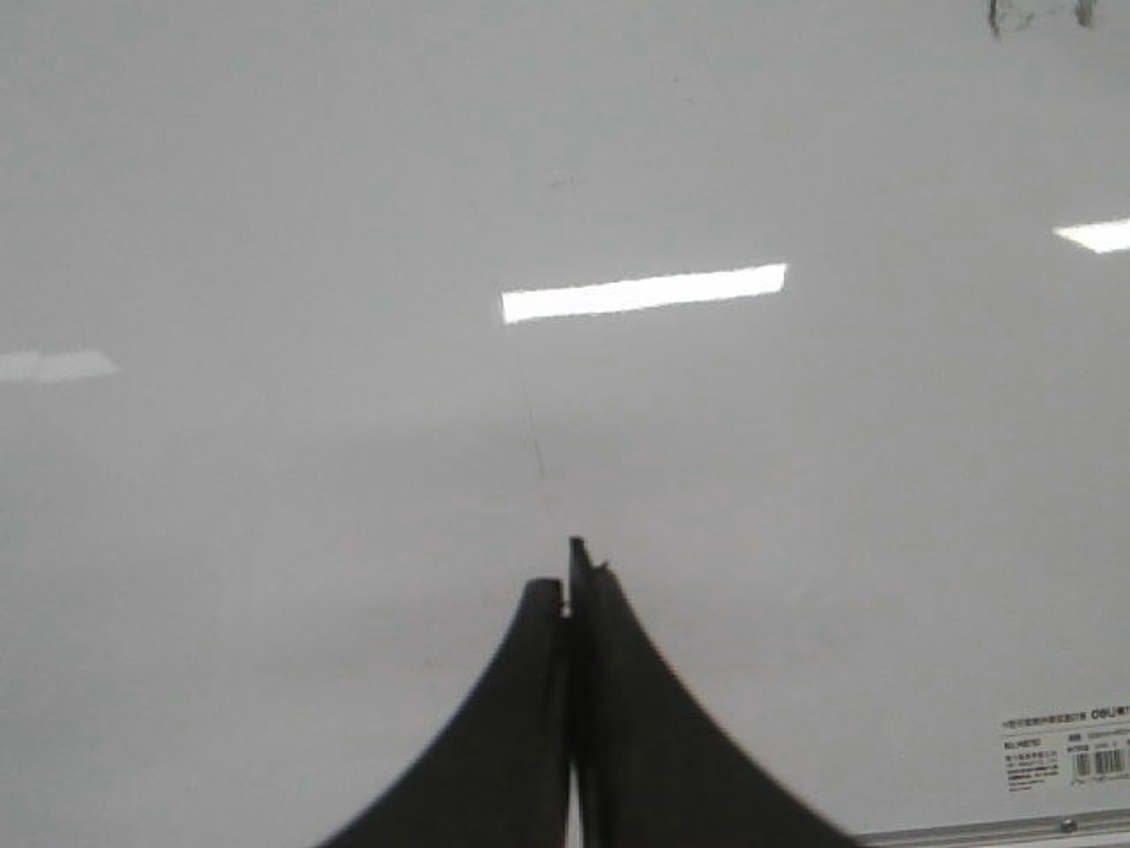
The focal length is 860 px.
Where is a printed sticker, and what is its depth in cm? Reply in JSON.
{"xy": [1063, 755], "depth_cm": 31.1}
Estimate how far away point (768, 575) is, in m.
0.309
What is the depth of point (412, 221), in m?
0.310
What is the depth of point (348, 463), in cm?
31.5
